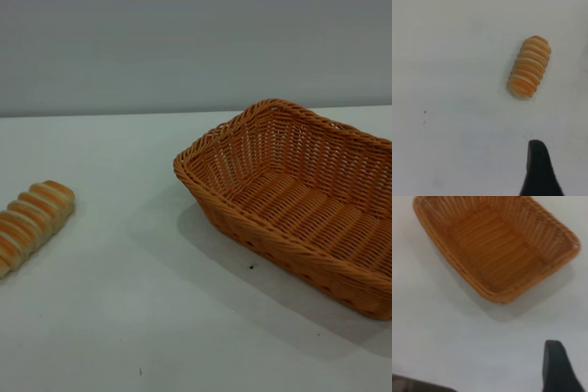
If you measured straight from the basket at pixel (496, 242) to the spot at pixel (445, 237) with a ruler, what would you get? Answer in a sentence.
I'd say 11.0 cm.

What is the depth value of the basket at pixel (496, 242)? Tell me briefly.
Approximately 53.1 cm.

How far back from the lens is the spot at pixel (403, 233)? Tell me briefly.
Close to 58.4 cm.

